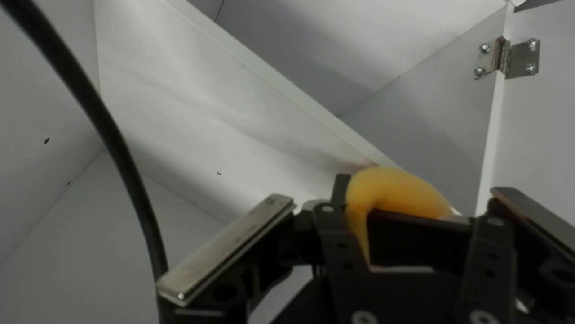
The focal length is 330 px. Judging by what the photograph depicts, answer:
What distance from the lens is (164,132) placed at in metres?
0.27

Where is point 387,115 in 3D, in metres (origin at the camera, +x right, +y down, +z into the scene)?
(0.116, -0.055, 0.383)

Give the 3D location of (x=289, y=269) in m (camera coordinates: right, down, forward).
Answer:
(0.001, 0.041, 0.125)

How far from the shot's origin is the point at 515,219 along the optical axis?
117 mm

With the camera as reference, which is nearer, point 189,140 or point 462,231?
point 462,231

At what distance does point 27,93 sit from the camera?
0.572 feet

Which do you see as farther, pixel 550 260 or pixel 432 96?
pixel 432 96

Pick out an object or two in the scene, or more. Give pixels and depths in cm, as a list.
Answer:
- metal hinge (502, 59): 27.9 cm

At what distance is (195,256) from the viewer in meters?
0.10

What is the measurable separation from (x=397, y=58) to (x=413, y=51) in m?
0.02

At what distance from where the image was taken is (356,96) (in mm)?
472

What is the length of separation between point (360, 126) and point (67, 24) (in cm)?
33.4

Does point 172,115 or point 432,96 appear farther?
point 432,96

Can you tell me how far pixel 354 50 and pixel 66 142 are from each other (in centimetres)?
32.8

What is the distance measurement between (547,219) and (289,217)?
88mm

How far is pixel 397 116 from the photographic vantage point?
362mm

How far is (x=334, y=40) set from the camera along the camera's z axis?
41.8cm

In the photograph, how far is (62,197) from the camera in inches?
13.18
